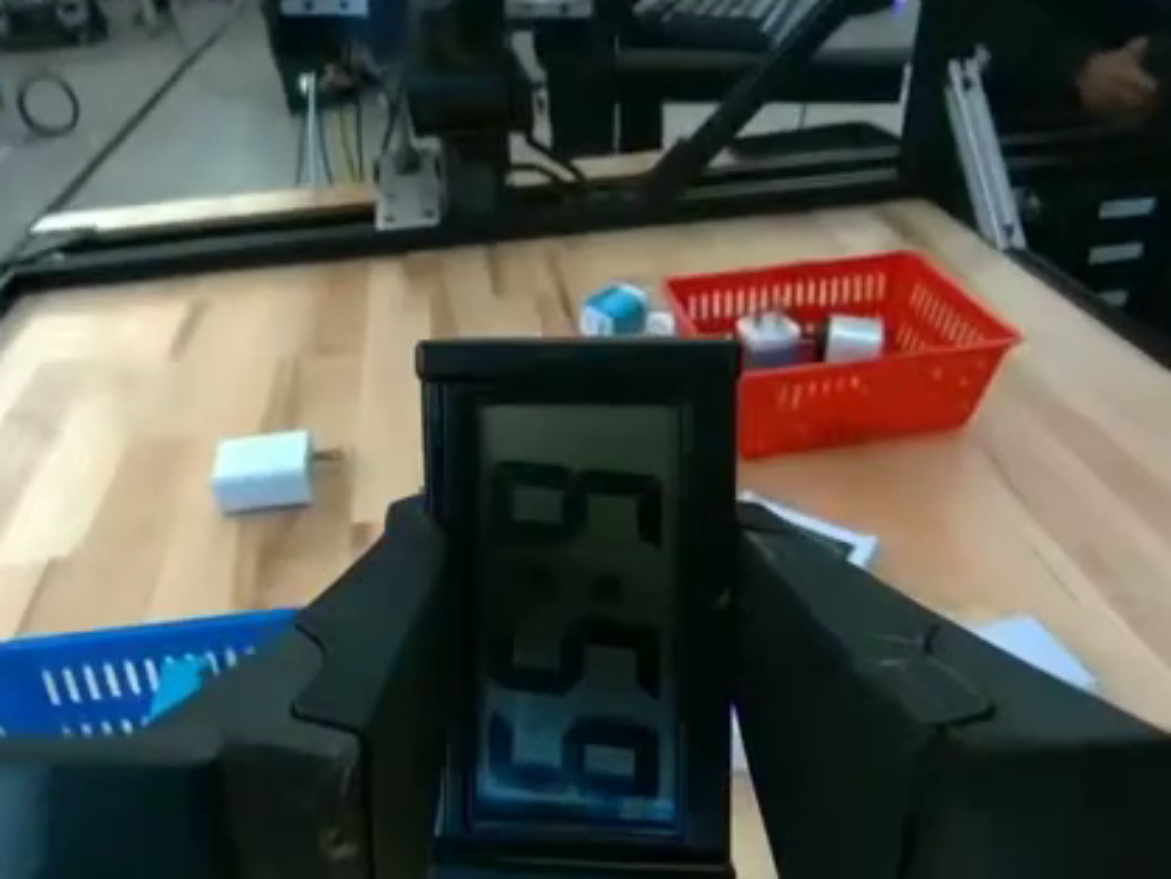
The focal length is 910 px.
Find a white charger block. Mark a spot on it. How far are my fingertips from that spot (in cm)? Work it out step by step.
Where the fingertips would meet: at (589, 541), depth: about 11.0 cm
White charger block: at (256, 476), depth: about 44.8 cm
Ahead = object depth - fingertip depth = 44.8 - 11.0 = 33.8 cm
Right of the fingertips: about -13.2 cm
Down from the fingertips: about 2.7 cm
Distance = sqrt(ahead^2 + right^2 + down^2) = sqrt(33.8^2 + (-13.2)^2 + 2.7^2) = 36.4 cm
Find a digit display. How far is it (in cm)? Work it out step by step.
Position in the image: (574, 700)
Edges: (575, 818), (579, 405)
Size in pixels = sqrt((579 - 575)^2 + (818 - 405)^2) = 413 px
Real size: about 4.2 cm
Depth = focal length * real size / size in pixels = 910 * 4.2 / 413 = 9.3 cm
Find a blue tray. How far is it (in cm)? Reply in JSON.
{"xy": [63, 683], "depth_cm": 31.0}
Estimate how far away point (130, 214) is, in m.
0.803
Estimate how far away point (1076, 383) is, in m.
0.495
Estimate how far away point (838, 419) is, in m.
0.455
